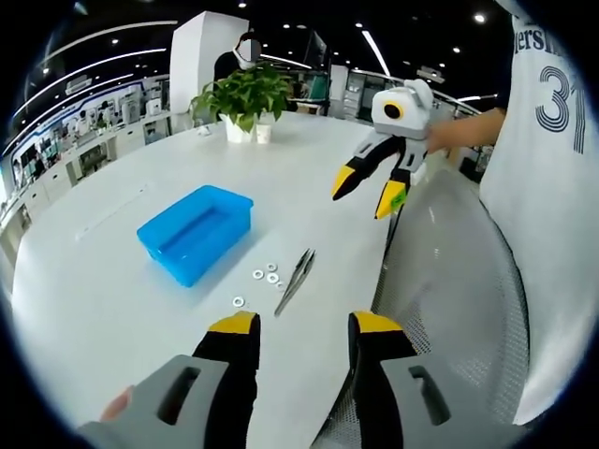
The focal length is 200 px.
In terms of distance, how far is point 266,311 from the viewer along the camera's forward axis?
219 millimetres

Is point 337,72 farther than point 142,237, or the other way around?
point 337,72

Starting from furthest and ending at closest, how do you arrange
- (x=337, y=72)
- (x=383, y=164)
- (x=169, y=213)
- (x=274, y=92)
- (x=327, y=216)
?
1. (x=337, y=72)
2. (x=383, y=164)
3. (x=274, y=92)
4. (x=327, y=216)
5. (x=169, y=213)

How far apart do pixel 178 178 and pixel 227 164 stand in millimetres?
159

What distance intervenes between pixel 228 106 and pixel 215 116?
0.404 ft

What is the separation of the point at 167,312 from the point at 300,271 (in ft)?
0.639

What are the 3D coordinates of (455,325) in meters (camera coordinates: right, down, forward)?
(0.170, 0.110, 0.149)

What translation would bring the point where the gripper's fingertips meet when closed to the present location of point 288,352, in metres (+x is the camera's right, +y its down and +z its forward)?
(-0.018, 0.078, 0.066)

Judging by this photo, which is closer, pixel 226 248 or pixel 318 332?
pixel 318 332

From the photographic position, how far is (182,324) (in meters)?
0.185

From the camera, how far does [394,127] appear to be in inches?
8.72

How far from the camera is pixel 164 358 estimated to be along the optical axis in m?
0.144

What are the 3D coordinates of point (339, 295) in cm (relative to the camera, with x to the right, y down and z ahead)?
(4.9, 9.1, 24.7)

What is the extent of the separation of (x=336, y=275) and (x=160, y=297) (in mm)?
252

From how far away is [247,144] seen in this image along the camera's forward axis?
0.724 metres

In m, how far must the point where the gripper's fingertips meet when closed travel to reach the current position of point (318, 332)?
0.110

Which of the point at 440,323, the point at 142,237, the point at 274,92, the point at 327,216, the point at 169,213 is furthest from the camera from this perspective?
the point at 274,92

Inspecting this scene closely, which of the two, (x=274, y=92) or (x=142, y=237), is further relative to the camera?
(x=274, y=92)

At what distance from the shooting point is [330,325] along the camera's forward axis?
212 millimetres

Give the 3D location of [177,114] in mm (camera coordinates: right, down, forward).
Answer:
(-2053, -1836, 2391)

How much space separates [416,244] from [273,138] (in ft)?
2.395

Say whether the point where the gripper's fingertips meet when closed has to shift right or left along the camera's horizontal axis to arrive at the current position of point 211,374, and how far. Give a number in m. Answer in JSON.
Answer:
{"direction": "left", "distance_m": 0.035}

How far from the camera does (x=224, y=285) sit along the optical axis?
24.0 cm

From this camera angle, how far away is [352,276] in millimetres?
273

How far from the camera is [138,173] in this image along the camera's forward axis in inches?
19.48

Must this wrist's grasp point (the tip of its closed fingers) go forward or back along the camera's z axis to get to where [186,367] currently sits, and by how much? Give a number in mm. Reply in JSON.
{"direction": "back", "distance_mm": 66}

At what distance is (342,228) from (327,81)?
177.7 centimetres
